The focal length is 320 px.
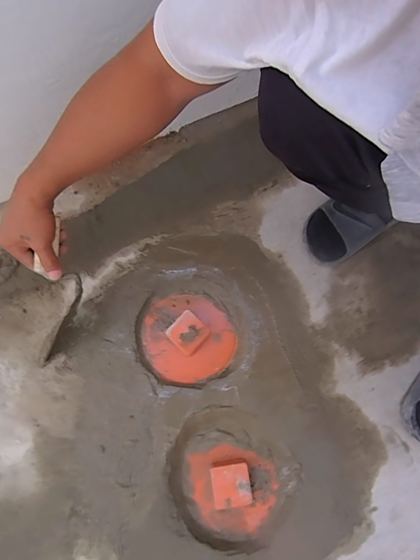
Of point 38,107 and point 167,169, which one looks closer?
point 38,107

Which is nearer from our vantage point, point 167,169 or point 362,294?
point 362,294

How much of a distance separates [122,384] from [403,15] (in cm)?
53.4

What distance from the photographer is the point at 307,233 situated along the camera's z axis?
1.944 ft

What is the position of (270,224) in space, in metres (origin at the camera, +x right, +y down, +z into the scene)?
(0.118, -0.107, 0.615)

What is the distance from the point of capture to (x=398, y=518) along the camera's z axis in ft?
1.589

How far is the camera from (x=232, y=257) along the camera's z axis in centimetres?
59.1

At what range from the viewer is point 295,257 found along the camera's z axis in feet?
1.969

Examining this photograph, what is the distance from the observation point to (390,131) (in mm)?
211

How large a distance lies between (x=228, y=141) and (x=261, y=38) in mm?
442

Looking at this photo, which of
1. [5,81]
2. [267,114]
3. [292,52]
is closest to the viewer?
[292,52]

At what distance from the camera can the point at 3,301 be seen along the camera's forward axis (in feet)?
1.830

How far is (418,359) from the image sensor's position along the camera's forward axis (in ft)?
1.820

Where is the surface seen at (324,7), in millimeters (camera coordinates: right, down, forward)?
(75, -179, 209)

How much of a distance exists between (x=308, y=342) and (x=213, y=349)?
0.539 feet

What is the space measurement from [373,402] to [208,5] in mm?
570

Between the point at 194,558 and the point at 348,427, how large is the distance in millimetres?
302

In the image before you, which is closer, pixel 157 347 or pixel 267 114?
pixel 267 114

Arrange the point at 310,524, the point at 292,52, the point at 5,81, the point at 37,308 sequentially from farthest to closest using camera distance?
the point at 37,308, the point at 310,524, the point at 5,81, the point at 292,52

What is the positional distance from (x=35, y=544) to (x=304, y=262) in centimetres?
61.5

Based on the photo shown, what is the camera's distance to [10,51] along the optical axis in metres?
0.399

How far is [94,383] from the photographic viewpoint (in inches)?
20.59

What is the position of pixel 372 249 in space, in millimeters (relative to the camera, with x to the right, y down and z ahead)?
(311, -57, 609)
